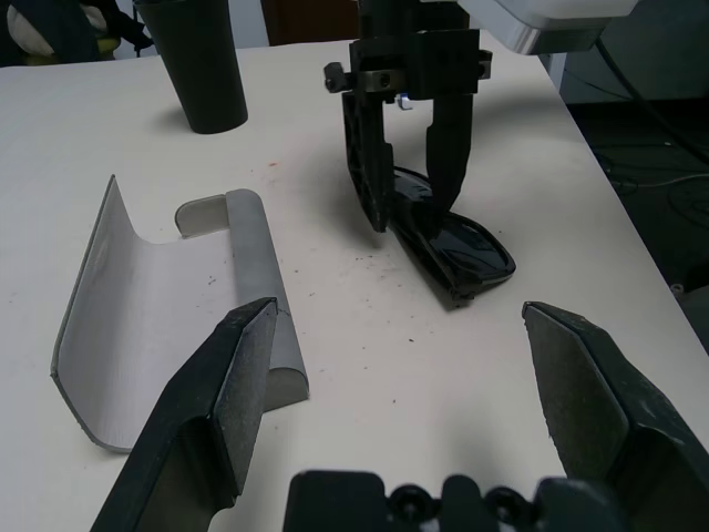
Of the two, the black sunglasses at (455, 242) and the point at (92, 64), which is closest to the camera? black sunglasses at (455, 242)
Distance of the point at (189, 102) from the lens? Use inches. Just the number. 16.0
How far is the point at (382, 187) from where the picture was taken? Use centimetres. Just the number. 22.7
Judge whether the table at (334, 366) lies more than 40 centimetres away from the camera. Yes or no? No
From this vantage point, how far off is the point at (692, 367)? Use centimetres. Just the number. 17.3
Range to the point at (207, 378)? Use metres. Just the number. 0.083
